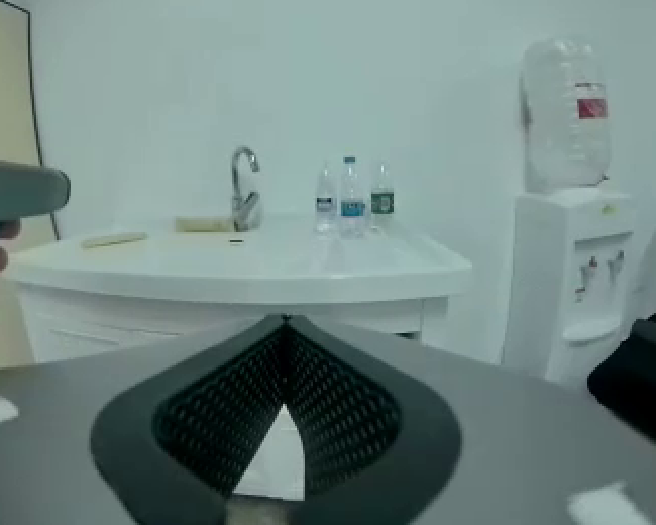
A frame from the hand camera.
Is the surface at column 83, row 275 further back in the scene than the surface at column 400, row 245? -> no
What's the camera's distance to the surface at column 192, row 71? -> 0.800 m
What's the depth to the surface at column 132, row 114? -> 0.842 m
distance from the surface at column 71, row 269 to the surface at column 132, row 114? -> 0.649 m
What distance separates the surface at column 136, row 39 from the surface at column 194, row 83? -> 0.309 m
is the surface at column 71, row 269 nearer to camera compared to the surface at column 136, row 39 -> yes
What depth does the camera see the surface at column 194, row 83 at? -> 0.814 m
